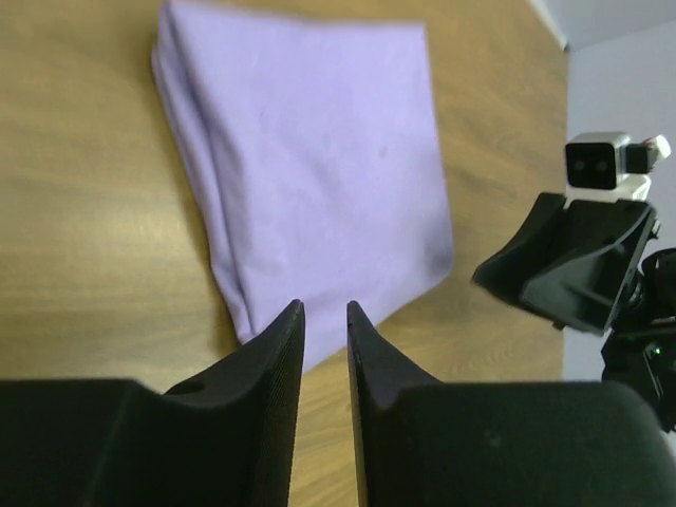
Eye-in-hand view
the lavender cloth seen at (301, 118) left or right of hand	left
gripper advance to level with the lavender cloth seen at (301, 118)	16.7 centimetres
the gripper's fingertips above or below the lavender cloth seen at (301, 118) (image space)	below
